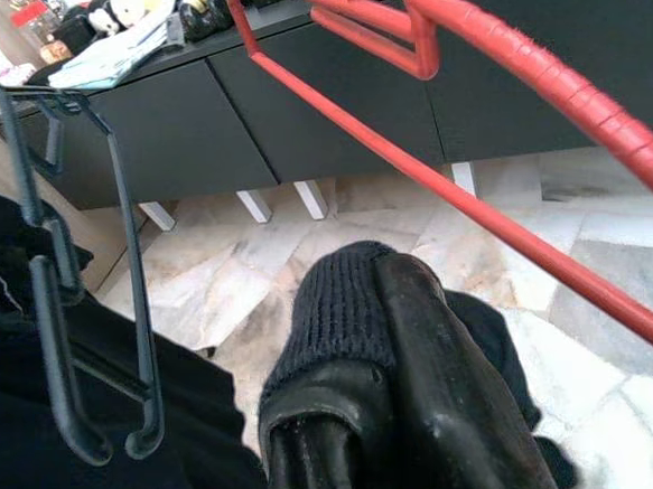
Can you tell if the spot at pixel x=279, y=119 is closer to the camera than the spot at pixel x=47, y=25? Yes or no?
Yes.
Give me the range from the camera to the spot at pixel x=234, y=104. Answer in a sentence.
Relative to the camera, the spot at pixel x=234, y=104 sits at a depth of 89.9 cm.
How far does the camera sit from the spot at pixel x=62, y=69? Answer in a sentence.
The range from the camera to the spot at pixel x=62, y=69 is 104.9 cm.
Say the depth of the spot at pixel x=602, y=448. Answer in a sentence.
The picture puts the spot at pixel x=602, y=448 at a depth of 64.9 cm.
